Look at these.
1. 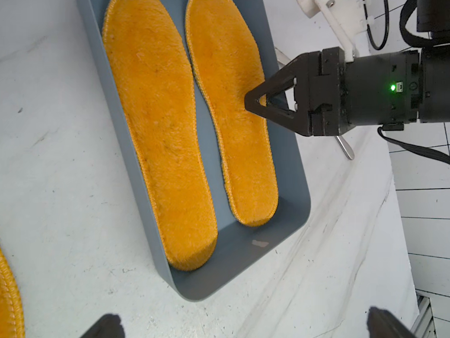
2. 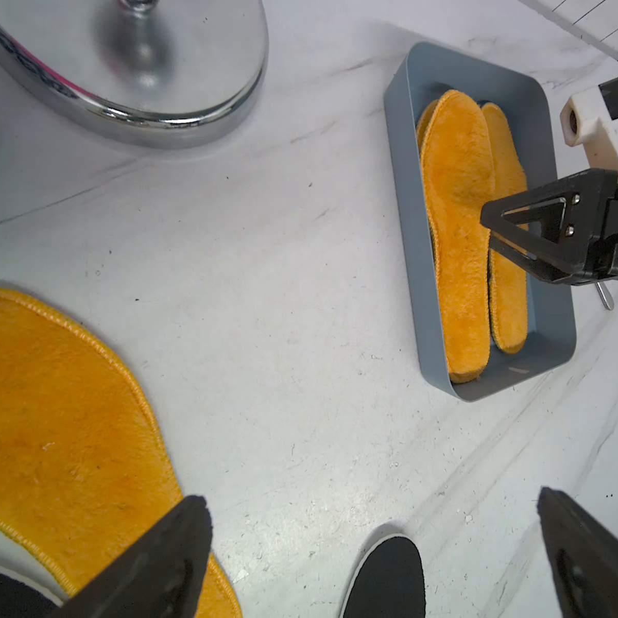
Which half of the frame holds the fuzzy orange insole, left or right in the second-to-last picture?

left

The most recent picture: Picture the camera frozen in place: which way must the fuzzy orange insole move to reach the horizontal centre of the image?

left

